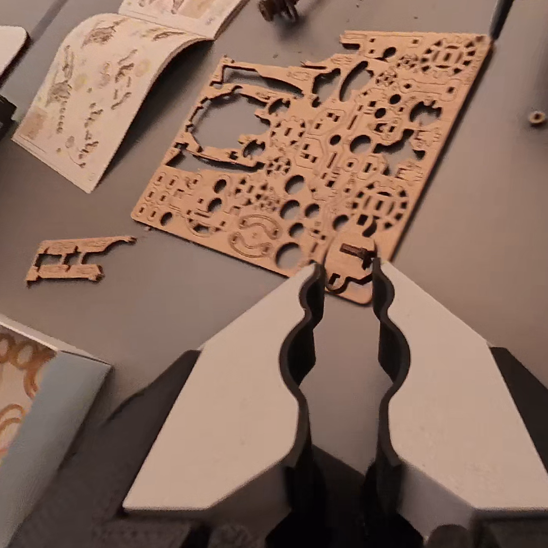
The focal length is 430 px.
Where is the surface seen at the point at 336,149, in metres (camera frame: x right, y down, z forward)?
(0.038, -0.068, 0.244)

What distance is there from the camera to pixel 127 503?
68mm

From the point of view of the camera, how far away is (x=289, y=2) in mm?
308

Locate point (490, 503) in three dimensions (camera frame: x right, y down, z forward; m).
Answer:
(0.033, 0.035, 0.056)

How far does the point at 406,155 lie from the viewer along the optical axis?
0.224 meters

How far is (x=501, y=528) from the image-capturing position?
0.054m

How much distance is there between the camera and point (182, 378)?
9.1 cm

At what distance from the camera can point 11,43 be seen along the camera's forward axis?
1.692 feet

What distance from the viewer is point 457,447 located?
0.216 ft

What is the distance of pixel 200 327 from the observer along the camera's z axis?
0.241 m

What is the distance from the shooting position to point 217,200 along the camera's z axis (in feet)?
0.901

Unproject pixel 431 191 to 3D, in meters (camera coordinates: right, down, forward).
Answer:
(0.081, -0.040, 0.207)
